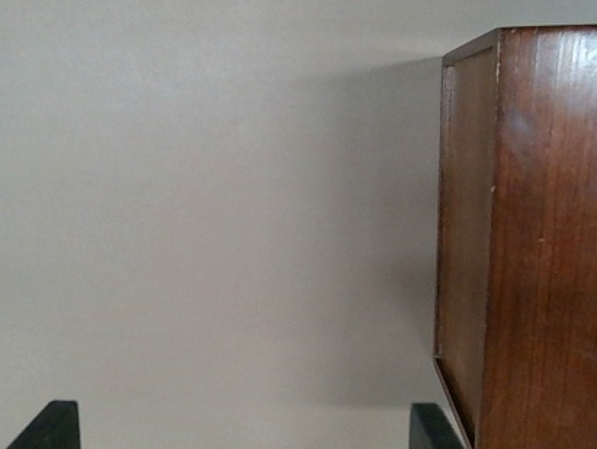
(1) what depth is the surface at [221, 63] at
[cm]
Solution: 61.7 centimeters
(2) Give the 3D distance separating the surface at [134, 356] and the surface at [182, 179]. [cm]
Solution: 23.2 centimeters
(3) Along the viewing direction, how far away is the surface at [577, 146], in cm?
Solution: 40.5 centimeters
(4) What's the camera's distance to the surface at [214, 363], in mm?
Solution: 687 millimeters
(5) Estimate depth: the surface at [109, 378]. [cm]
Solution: 70.0 centimeters
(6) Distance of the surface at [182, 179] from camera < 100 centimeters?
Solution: yes
